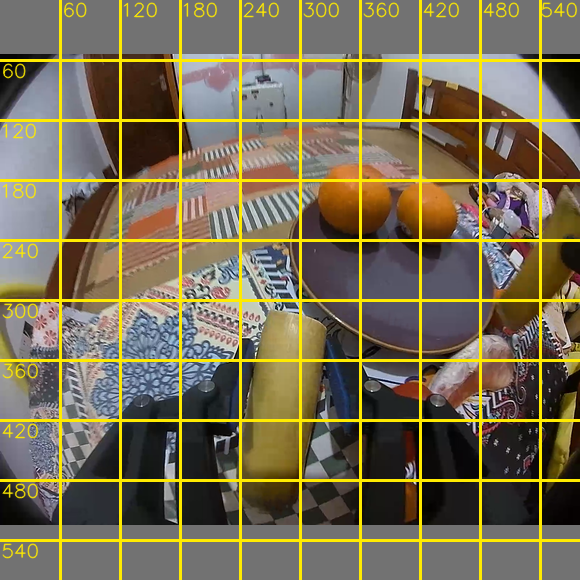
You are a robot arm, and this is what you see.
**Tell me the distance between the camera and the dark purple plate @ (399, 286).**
16.6 cm

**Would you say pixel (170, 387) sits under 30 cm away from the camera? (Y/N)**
Y

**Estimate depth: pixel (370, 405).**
6.9 cm

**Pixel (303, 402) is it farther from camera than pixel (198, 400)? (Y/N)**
Y

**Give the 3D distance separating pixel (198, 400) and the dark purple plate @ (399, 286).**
16.1 cm

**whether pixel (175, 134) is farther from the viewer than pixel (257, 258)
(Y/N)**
Y

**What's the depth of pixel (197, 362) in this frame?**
14.9 cm

